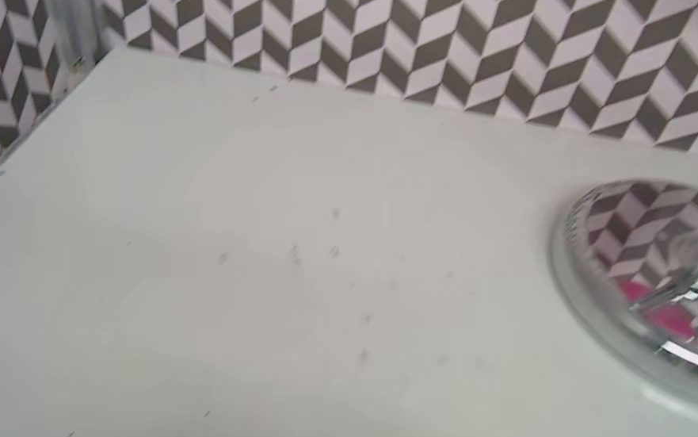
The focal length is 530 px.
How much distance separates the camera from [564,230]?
1.206 ft

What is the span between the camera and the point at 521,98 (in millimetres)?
477

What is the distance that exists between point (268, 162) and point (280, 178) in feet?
0.061

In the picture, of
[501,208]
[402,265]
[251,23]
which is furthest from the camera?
[251,23]

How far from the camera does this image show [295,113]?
0.420 m

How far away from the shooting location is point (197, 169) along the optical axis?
353 millimetres

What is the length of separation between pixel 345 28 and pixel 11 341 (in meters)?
0.336

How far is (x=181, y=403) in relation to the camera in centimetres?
23.7

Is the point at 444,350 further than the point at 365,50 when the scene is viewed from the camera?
No

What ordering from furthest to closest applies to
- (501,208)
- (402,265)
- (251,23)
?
(251,23) → (501,208) → (402,265)

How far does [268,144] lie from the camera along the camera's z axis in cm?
38.6

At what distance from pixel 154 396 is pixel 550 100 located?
38.2 cm

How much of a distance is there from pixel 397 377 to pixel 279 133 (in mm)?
197

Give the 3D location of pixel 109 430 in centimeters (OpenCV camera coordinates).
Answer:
(-10.6, 8.9, 21.9)

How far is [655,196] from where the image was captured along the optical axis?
1.297 ft

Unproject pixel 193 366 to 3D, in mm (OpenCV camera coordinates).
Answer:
(-77, 69, 252)

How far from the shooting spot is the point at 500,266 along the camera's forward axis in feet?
1.126

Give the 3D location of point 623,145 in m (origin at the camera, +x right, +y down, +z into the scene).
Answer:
(0.211, -0.054, 0.482)

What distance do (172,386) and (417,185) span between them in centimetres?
21.2

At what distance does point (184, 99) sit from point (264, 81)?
7.1cm

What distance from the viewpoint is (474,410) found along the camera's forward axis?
0.887ft

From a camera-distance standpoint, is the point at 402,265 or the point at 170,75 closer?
the point at 402,265

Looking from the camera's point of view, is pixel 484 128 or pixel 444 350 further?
pixel 484 128
